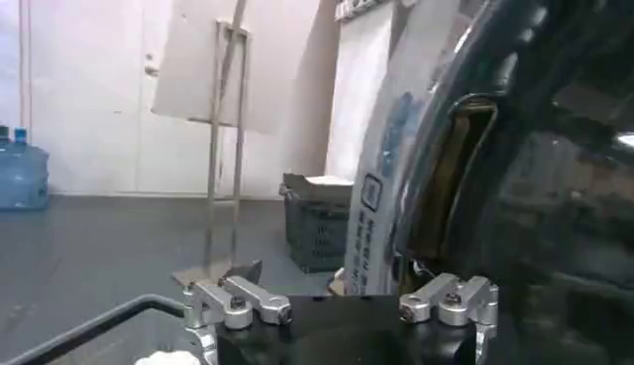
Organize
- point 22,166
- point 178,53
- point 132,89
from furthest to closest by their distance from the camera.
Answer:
1. point 132,89
2. point 22,166
3. point 178,53

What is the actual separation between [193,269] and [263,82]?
882 millimetres

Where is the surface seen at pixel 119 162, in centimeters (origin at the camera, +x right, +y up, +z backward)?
(-174.4, 21.7, -279.2)

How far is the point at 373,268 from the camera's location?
19.8cm

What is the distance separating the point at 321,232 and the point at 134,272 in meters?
0.845

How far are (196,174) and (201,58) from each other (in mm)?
2089

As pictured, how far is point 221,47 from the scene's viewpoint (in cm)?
121.8

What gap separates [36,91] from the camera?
2431 millimetres

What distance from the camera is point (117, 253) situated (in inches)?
63.01

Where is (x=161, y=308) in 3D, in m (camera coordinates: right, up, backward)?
(-0.354, -0.273, -0.720)

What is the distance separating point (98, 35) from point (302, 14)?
2143 millimetres

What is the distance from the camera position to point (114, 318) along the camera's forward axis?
26.75 inches

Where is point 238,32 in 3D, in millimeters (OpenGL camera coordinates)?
(-314, 597, -1241)

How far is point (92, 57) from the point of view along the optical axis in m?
2.584

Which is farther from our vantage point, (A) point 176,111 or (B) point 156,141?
(B) point 156,141

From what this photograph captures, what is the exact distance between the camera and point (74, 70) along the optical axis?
2.538 m

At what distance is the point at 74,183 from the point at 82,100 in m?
0.685

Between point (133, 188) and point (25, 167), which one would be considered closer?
point (25, 167)

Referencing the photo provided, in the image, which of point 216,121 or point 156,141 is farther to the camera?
point 156,141

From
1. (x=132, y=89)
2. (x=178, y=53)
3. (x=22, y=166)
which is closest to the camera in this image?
(x=178, y=53)

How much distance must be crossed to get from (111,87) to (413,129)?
3197 millimetres

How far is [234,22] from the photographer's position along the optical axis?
1216mm

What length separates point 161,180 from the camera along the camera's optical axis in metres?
2.976
